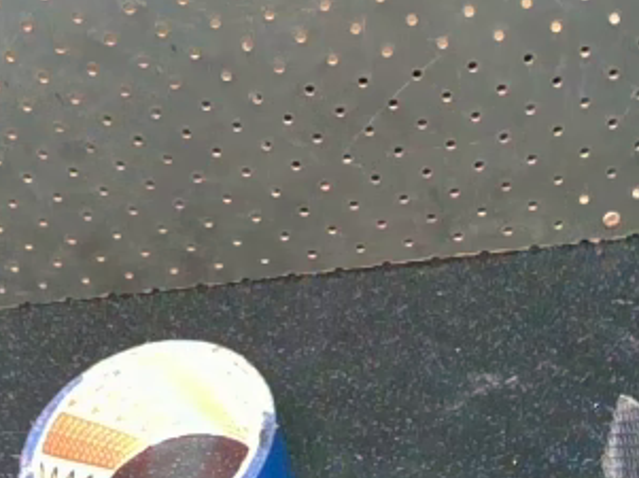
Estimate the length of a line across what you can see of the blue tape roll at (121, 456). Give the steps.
Physical size ≈ 8.8 cm
Edge pixels: (22, 456), (285, 456)
Apparent size = 285 - 22 = 263 px
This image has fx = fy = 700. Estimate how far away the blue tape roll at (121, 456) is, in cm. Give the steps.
Depth = focal length × physical size / apparent size = 700 × 8.8 / 263 = 23.4 cm
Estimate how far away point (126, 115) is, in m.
0.345
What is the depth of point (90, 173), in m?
0.361
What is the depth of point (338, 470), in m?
0.268
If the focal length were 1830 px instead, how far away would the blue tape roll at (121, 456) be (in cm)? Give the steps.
Depth = focal length × physical size / apparent size = 1830 × 8.8 / 263 = 61.2 cm
